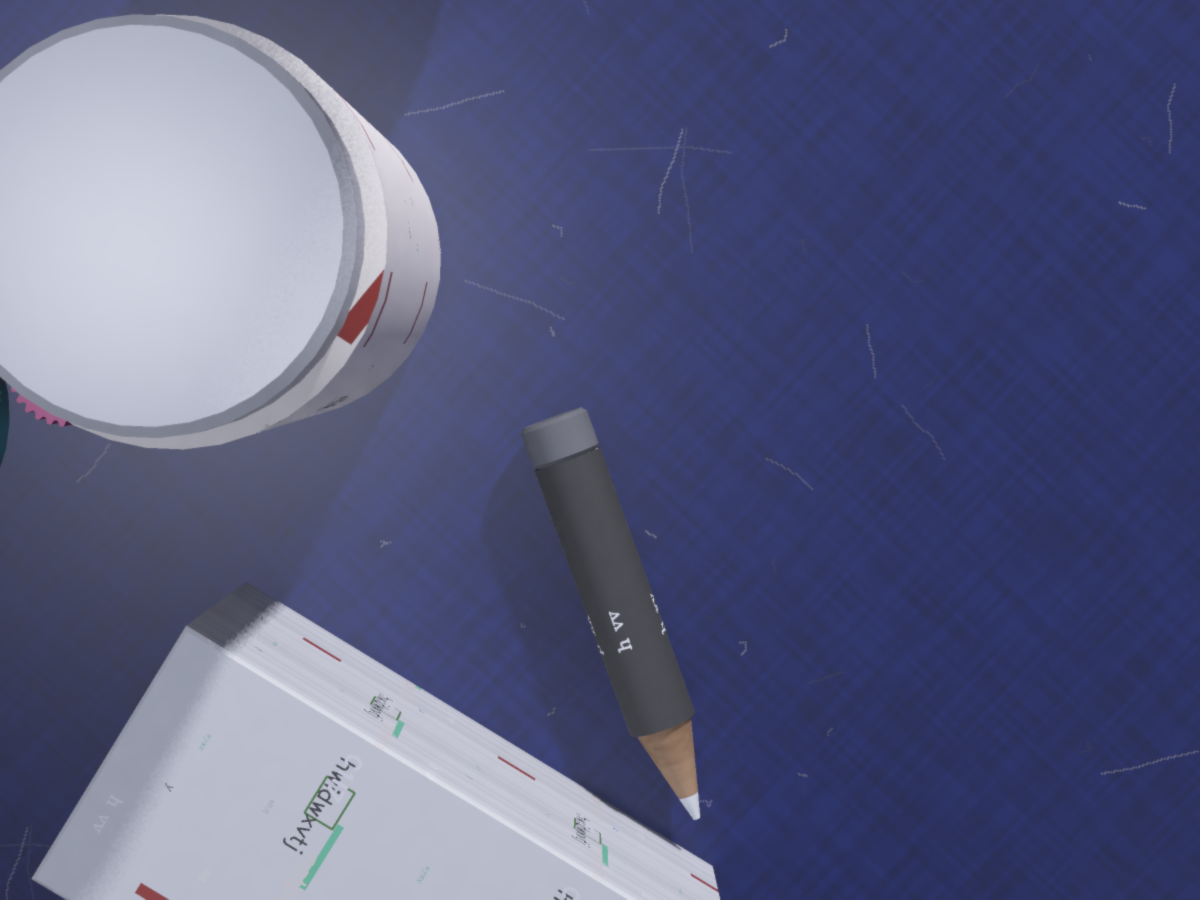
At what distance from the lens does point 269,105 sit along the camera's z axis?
0.300 metres

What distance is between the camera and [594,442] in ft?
1.424

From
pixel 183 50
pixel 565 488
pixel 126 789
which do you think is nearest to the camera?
pixel 183 50

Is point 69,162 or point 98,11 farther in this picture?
point 98,11

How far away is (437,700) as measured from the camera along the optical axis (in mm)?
447

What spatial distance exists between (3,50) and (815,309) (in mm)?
203

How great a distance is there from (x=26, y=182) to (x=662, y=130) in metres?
0.180

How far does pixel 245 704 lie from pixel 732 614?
0.413 ft

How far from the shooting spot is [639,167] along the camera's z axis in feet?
1.449

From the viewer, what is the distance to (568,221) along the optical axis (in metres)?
0.442

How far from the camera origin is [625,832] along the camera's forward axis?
433 millimetres

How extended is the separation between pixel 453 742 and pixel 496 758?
0.014 metres

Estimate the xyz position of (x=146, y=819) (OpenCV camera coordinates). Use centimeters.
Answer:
(-9.4, 7.7, 38.2)

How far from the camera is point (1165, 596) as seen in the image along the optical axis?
0.449m

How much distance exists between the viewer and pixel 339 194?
0.301m

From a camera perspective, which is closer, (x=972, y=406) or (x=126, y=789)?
(x=126, y=789)

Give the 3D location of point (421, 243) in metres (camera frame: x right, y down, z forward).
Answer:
(-0.037, -0.043, 0.387)

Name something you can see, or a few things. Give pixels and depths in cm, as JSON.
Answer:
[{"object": "jar", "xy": [199, 235], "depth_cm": 30.2}]
